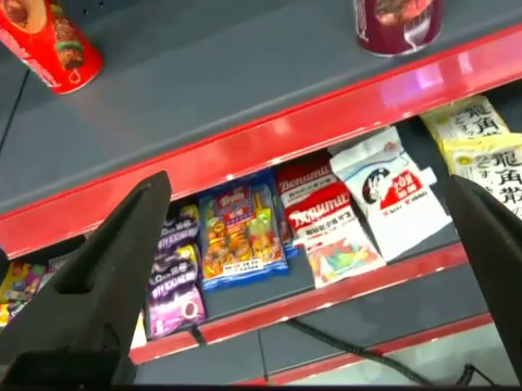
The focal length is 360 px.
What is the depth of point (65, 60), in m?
0.37
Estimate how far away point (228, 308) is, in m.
0.65
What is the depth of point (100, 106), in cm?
35.6
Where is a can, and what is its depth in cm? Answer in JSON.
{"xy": [398, 23], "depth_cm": 25.7}
